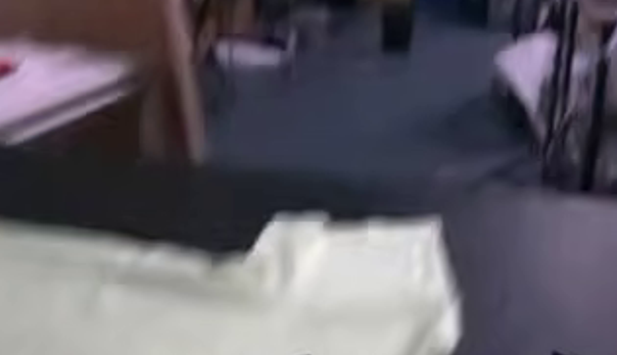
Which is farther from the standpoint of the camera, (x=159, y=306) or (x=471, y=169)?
(x=471, y=169)

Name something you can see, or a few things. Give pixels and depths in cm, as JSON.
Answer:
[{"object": "shirt", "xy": [67, 336], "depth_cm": 47.2}]

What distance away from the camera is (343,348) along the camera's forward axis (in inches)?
17.19

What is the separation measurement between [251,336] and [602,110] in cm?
203.1

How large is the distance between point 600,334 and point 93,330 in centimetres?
36.0

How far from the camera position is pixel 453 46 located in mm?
5273

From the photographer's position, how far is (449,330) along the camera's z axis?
0.45 metres

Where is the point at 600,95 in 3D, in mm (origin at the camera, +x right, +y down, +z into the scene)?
(984, -280, 2079)

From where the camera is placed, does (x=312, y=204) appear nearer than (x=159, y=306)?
No

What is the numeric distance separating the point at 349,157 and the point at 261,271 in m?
2.52

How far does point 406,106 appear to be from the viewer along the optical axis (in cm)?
377.7

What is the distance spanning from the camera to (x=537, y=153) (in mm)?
2970

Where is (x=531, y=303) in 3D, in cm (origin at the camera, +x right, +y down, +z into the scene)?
(17.1, 9.6, 47.3)

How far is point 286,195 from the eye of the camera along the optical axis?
679mm

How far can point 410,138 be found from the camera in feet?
10.70

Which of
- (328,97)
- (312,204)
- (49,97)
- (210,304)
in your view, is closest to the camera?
(210,304)

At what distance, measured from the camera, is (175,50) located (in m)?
1.24

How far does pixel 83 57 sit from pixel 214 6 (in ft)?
13.01
